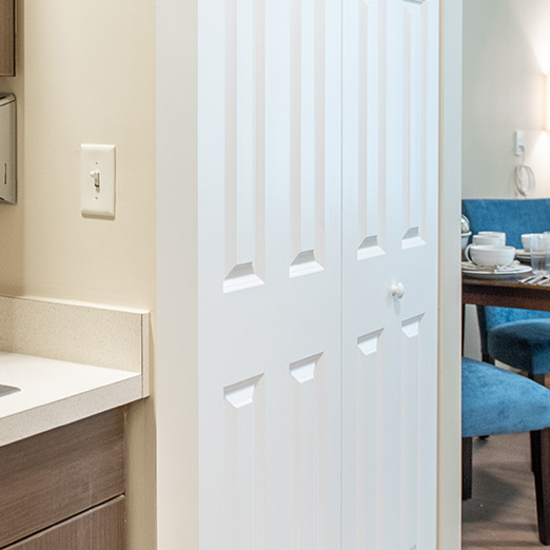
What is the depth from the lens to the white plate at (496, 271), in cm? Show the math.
Edge pixels: (462, 271), (531, 268)
Actual size across the view ≈ 22.7 cm
Size in pixels = sqrt((531 - 462)^2 + (271 - 268)^2) = 69 px
Focal length ≈ 1100 px
Distance from the camera = focal length * actual size / size in pixels = 1100 * 22.7 / 69 = 361.9 cm
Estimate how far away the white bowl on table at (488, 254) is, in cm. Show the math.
Edge pixels: (469, 254), (515, 256)
Actual size across the view ≈ 15.1 cm
Size in pixels = sqrt((515 - 469)^2 + (256 - 254)^2) = 46 px
Distance from the camera = focal length * actual size / size in pixels = 1100 * 15.1 / 46 = 361.1 cm
